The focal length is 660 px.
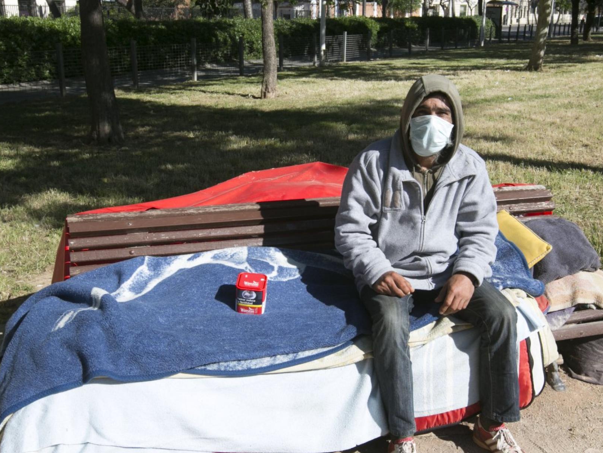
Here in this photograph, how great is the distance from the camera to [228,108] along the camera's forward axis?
11.8 m

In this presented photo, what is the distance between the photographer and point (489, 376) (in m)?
2.88

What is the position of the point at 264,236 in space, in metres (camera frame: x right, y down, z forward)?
(-0.20, 0.06, 3.65)

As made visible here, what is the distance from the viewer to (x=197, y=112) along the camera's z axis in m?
11.4

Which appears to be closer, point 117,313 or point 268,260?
point 117,313

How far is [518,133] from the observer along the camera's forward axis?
29.9ft

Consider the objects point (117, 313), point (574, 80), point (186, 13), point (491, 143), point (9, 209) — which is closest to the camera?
point (117, 313)

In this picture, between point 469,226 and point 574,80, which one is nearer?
point 469,226

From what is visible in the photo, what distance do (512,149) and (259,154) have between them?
120 inches

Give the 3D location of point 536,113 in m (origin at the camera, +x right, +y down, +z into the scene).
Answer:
(3.88, -1.87, 10.99)

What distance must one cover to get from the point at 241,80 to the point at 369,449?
14.9 m

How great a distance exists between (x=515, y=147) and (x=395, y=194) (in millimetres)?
5635

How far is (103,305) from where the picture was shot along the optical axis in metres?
2.82

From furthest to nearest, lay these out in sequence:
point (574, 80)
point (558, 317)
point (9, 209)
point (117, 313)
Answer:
point (574, 80) > point (9, 209) > point (558, 317) > point (117, 313)

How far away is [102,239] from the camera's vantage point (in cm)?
340

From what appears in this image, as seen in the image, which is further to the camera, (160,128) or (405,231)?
(160,128)

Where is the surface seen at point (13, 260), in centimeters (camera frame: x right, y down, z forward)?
(-207, 24, 476)

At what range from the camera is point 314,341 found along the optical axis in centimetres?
274

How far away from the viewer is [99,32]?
8291 mm

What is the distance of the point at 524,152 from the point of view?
788cm

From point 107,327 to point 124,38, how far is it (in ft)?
54.5

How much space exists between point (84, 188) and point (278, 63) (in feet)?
51.7

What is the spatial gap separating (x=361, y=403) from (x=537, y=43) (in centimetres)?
1793
